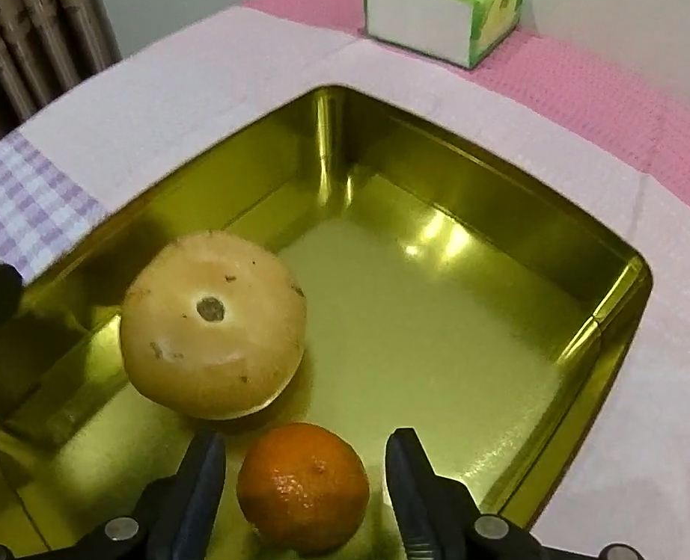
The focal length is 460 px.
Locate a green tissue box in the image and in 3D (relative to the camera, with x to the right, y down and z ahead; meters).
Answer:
(446, 6), at (0.078, -0.202, 0.291)

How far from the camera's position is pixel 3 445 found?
0.15 m

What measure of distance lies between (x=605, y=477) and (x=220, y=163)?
209mm

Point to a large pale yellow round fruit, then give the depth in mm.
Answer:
(214, 335), 139 mm

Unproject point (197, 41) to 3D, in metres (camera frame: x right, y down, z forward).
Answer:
(-0.126, -0.217, 0.359)

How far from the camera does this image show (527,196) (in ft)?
0.59

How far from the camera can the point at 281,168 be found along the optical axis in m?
0.23

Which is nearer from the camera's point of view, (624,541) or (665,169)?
(624,541)

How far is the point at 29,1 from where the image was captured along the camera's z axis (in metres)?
0.68

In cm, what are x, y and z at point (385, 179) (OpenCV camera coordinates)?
(2.2, -5.3, 23.9)

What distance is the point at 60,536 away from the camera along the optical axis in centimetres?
13.3

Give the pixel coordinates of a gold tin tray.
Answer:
(599,354)

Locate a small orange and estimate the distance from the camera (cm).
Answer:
(304, 489), 12.1 cm

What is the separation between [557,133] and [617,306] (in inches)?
6.05

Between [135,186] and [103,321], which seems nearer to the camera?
[103,321]

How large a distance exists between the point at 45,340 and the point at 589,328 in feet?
0.78

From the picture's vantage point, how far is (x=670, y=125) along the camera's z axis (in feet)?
0.97

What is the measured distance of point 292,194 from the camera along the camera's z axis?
233 mm

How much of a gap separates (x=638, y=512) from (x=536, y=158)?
20.3 centimetres

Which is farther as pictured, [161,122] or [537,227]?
[161,122]

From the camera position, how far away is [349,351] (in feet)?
0.60
